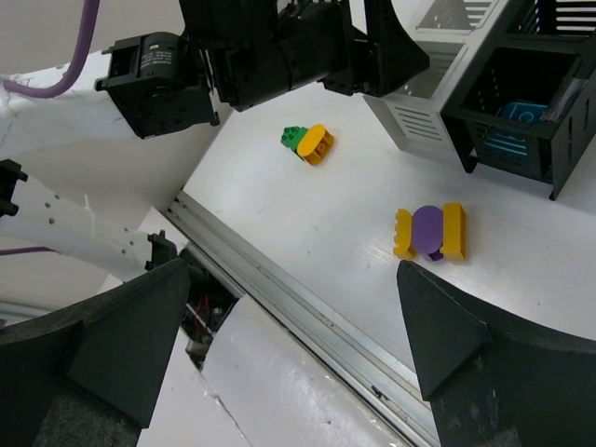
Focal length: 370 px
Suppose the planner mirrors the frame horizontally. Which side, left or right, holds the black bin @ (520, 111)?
Left.

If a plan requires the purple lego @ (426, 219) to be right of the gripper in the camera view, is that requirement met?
Yes.

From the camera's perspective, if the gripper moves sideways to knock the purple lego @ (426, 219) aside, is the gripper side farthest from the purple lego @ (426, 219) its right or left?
Left.

